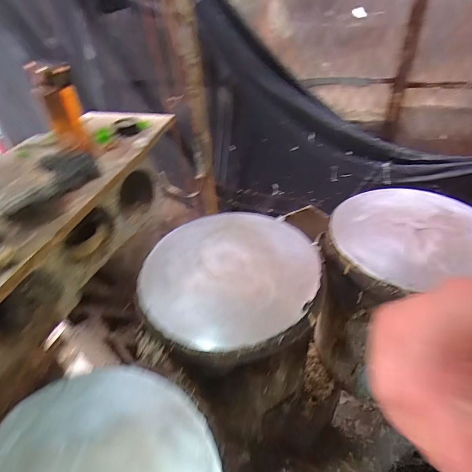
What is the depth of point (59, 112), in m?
0.63
